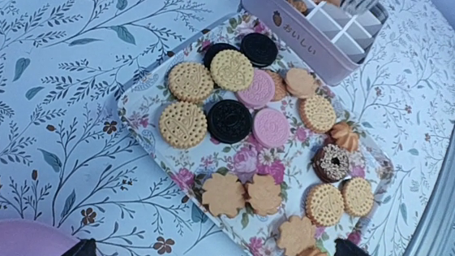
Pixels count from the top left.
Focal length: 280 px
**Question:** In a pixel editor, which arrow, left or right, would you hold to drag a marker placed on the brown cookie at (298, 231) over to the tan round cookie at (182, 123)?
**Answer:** left

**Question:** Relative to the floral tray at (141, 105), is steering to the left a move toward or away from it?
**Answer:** toward

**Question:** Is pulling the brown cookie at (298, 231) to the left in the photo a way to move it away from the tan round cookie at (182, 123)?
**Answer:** no

